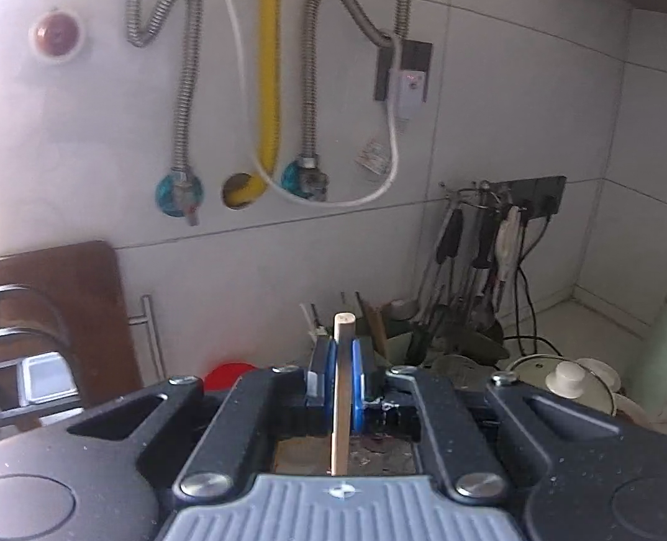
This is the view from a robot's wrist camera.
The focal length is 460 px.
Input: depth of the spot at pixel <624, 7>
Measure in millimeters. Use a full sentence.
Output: Looking through the camera, the spot at pixel <624, 7> is about 796 millimeters away.
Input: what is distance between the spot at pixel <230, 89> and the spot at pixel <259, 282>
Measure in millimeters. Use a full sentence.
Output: The direct distance between the spot at pixel <230, 89> and the spot at pixel <259, 282> works out to 254 millimeters.
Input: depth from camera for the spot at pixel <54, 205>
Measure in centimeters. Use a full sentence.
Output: In this image, the depth of the spot at pixel <54, 205> is roughly 43 centimeters.
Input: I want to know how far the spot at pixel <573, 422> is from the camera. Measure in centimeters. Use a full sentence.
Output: The z-distance from the camera to the spot at pixel <573, 422> is 8 centimeters.
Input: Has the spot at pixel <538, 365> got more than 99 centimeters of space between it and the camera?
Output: No.
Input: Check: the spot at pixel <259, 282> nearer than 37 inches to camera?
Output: Yes.
